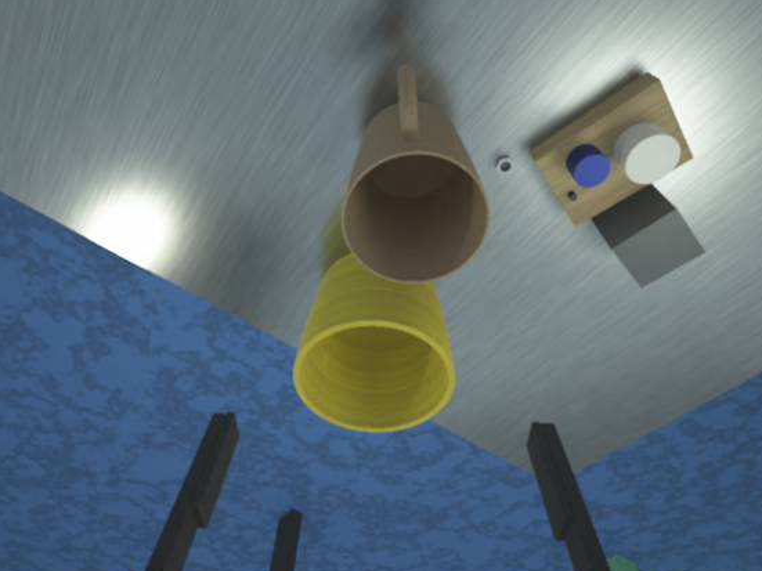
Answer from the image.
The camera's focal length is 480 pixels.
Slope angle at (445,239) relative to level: 88 deg
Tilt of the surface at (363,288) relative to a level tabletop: 87 deg
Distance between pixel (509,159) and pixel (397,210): 3.7 in
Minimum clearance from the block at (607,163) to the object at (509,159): 0.5 in
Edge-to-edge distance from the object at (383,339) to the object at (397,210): 1.5 in
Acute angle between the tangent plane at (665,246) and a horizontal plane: 0 deg
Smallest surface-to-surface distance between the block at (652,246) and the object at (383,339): 5.4 in
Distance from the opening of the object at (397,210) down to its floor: 4.3 in
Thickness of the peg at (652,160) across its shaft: 1.3 in
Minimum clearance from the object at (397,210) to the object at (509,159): 1.1 in
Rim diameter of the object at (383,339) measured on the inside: 4.5 in
